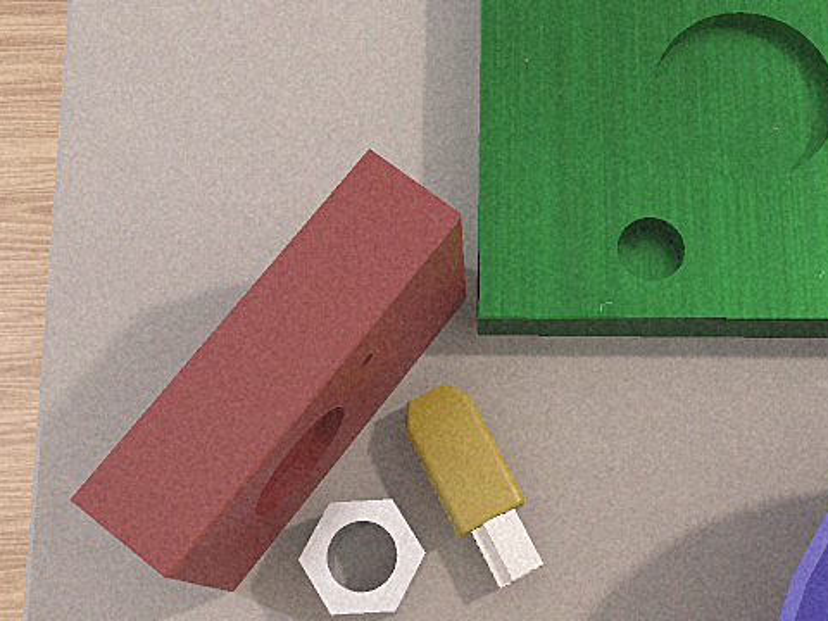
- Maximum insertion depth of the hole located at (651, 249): 1.0 centimetres
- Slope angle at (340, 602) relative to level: 0 deg
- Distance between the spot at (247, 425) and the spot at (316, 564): 5.3 centimetres
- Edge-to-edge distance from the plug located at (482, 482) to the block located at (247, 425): 0.6 centimetres
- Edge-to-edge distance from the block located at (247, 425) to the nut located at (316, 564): 0.7 centimetres
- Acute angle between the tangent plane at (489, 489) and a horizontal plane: 0 deg
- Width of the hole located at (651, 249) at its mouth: 1.7 centimetres
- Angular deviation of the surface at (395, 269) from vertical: 90 deg
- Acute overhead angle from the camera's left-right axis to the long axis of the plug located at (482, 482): 63 deg
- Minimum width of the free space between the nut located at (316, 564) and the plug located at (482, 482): 0.9 centimetres
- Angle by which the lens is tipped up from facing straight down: 17 deg
